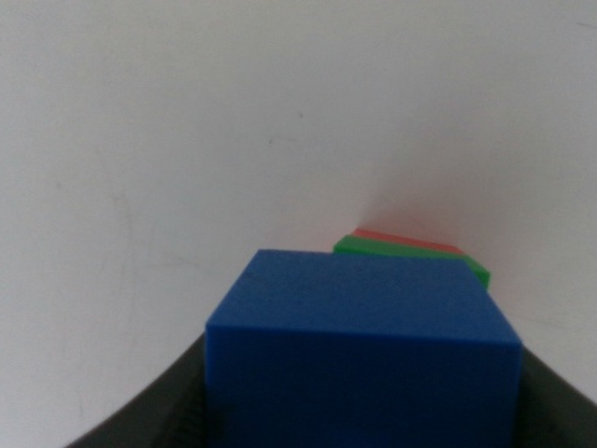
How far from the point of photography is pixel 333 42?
0.902 feet

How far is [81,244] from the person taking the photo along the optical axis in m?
0.294

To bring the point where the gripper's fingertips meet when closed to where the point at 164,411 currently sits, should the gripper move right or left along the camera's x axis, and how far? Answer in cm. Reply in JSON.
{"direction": "left", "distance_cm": 3.0}

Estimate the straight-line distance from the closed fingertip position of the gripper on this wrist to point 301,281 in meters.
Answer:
0.023

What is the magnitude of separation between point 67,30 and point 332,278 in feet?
0.776

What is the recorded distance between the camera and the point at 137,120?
28.9cm

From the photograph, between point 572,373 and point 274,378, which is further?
point 572,373

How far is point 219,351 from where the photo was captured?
96 millimetres

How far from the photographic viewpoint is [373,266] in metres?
0.133

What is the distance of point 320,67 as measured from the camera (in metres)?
0.276

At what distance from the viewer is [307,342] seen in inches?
3.74

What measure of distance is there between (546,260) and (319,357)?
20.4cm

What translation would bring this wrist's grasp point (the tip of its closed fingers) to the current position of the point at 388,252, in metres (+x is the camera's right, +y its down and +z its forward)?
(0.028, -0.021, 0.120)

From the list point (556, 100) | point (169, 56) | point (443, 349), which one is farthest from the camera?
point (169, 56)

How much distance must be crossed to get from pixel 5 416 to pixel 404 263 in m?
0.264

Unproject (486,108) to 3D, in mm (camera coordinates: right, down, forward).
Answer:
(90, -55, 266)

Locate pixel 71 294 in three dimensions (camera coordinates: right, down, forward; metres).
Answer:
(-0.118, 0.036, 0.296)

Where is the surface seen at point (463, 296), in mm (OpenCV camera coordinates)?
(33, 15, 112)

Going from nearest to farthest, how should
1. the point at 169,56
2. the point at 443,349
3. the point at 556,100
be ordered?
the point at 443,349 < the point at 556,100 < the point at 169,56

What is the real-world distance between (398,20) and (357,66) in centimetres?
2.9

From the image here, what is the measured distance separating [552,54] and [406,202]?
0.097 metres

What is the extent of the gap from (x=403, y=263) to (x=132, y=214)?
19.1cm

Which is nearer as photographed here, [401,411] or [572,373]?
[401,411]

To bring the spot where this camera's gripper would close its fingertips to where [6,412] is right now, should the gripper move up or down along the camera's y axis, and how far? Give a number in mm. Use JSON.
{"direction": "down", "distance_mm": 67}

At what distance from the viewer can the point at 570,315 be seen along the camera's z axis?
26.3cm

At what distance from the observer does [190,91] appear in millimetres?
285

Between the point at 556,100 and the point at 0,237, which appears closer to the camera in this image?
the point at 556,100
